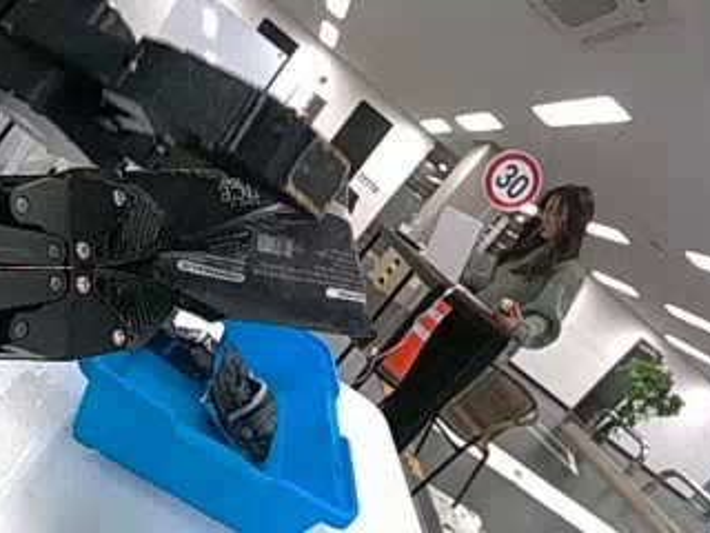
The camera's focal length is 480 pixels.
### Which would the camera see as farther away: the point at [367, 183] or the point at [493, 292]? Use a full sentence.
Seen from the camera, of the point at [367, 183] and the point at [493, 292] the further one is the point at [367, 183].

### How far does the camera sit from the point at [540, 105]? Use a full sentence.
The camera sees the point at [540, 105] at a depth of 14.2 ft.

### How far is the point at [367, 183] away from the point at [493, 292]? Use a full sentence.
The real-world distance between the point at [367, 183] and the point at [493, 292] is approximately 16.3 ft.

### So which is further, the point at [531, 94] or the point at [560, 394]? Use a full sentence.
Given the point at [531, 94] and the point at [560, 394], the farther one from the lens is the point at [560, 394].

### Does the point at [502, 169] or the point at [629, 423] sit farther from the camera? Use a full sentence.
Seen from the camera, of the point at [502, 169] and the point at [629, 423] the further one is the point at [629, 423].

### For the log: distance between the point at [531, 94] and the point at [560, 394]? Use a full sentence.
The segment joining the point at [531, 94] and the point at [560, 394] has a length of 14.0 ft.

### Find the distance between the point at [540, 105] and the point at [502, 169]. Use a full sentence.
The point at [540, 105] and the point at [502, 169] sit about 3.6 ft from each other.

